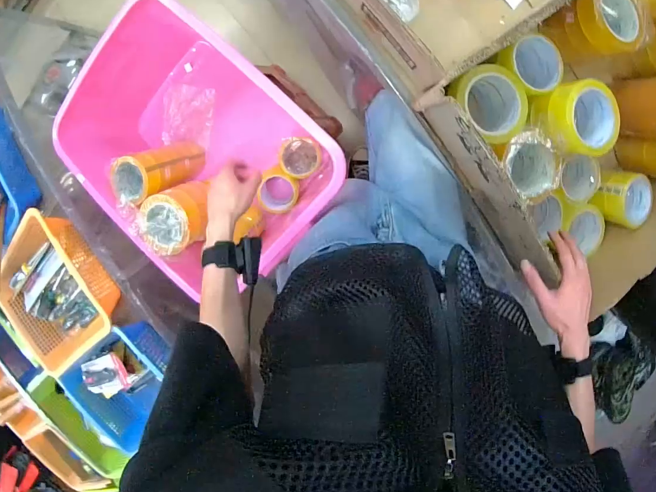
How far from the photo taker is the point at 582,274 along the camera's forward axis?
1.267 ft

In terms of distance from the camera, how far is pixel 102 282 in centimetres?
62.2

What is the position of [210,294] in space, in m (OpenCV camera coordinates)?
(-0.144, 0.062, 0.434)

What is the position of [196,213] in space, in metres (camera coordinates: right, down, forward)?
(-0.227, -0.054, 0.605)

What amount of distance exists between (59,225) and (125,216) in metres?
0.19

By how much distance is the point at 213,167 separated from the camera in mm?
850

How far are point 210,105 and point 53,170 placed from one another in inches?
32.51

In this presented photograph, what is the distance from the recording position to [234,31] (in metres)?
1.19

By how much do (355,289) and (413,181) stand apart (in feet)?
0.80

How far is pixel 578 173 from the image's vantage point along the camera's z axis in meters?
0.48

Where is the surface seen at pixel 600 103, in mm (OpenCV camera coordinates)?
(360, -177, 356)

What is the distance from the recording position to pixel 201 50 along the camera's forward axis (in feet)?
2.40

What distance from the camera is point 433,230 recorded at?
1.647ft

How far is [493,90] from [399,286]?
12.14 inches

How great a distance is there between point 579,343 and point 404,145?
40.4cm

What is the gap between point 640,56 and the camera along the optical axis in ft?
1.10

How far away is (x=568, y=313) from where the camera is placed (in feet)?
1.24
